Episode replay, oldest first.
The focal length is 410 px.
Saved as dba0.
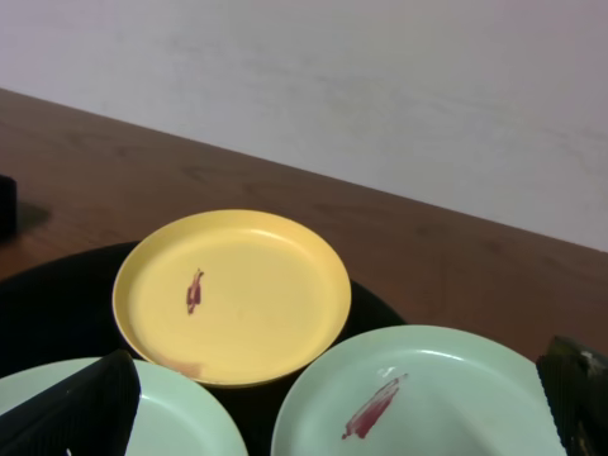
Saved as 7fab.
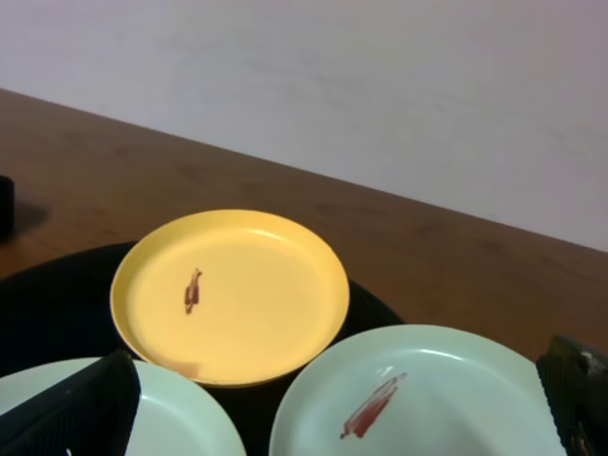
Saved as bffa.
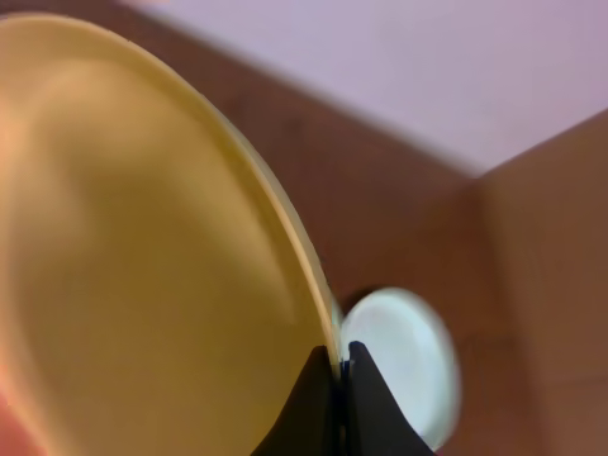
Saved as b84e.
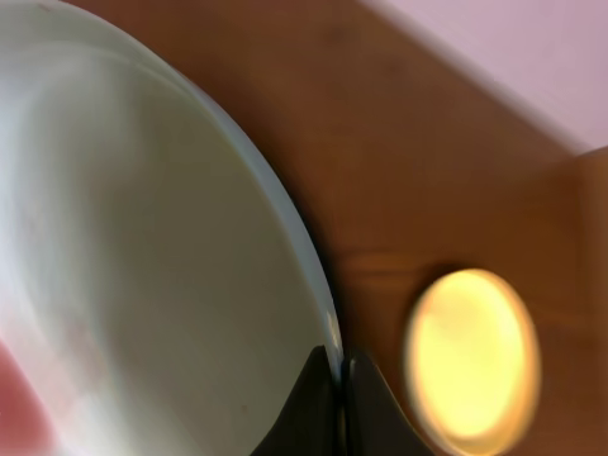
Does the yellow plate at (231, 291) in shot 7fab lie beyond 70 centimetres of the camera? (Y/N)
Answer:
N
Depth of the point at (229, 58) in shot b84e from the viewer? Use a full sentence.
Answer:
By my estimate, the point at (229, 58) in shot b84e is 36.8 centimetres from the camera.
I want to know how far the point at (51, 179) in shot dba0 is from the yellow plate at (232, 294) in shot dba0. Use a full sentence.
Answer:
As the crow flies, the point at (51, 179) in shot dba0 to the yellow plate at (232, 294) in shot dba0 is 31.5 centimetres.
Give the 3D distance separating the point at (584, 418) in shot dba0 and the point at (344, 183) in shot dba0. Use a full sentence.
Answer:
The 3D distance between the point at (584, 418) in shot dba0 and the point at (344, 183) in shot dba0 comes to 55.5 centimetres.
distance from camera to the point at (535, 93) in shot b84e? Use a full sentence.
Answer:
The point at (535, 93) in shot b84e has a depth from the camera of 59.3 centimetres.
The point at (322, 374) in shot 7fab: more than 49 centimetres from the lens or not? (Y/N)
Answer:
N
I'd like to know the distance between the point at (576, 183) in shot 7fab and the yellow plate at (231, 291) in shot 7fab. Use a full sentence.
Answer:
A straight line from the point at (576, 183) in shot 7fab to the yellow plate at (231, 291) in shot 7fab would be 47.7 centimetres long.
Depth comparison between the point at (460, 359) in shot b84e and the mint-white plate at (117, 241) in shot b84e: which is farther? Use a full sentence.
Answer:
Between the point at (460, 359) in shot b84e and the mint-white plate at (117, 241) in shot b84e, the more distant from the lens is the point at (460, 359) in shot b84e.
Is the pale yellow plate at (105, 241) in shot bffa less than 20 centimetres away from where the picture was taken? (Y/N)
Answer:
Y
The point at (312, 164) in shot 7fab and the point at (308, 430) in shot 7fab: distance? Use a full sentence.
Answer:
The straight-line distance between the point at (312, 164) in shot 7fab and the point at (308, 430) in shot 7fab is 44.1 centimetres.
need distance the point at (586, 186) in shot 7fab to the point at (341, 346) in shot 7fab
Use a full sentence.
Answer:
Measured point to point, the point at (586, 186) in shot 7fab and the point at (341, 346) in shot 7fab are 44.1 centimetres apart.
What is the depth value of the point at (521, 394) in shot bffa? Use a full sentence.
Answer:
By my estimate, the point at (521, 394) in shot bffa is 61.7 centimetres from the camera.
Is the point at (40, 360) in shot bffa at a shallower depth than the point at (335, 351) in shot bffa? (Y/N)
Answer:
N
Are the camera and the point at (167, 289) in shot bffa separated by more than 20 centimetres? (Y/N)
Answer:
N
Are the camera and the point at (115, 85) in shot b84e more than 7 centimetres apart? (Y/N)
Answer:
Y
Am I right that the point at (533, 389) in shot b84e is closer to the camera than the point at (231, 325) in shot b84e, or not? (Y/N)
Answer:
N
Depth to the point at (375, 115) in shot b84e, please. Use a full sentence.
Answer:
The estimated depth of the point at (375, 115) in shot b84e from the camera is 44.3 centimetres.
